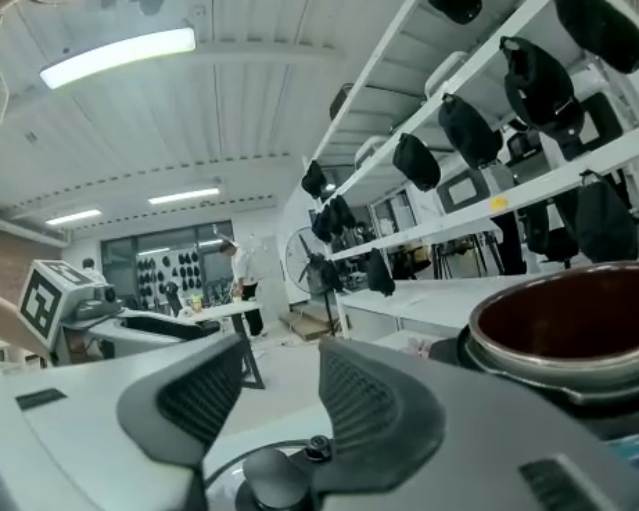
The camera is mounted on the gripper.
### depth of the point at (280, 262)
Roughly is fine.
4.5 m.

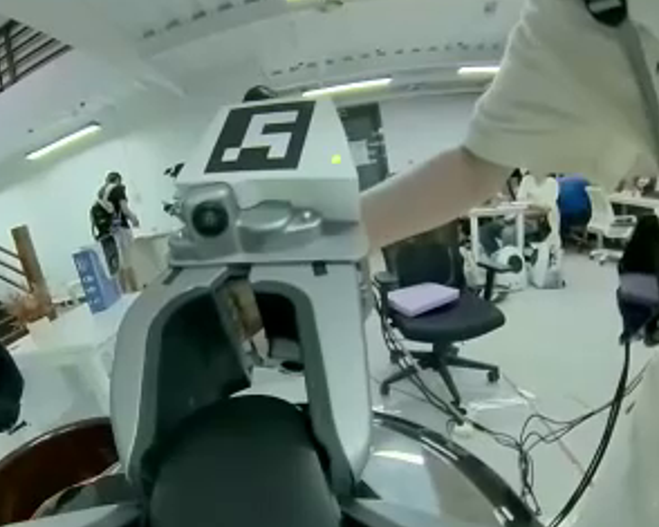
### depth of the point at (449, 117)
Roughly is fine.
6.1 m.

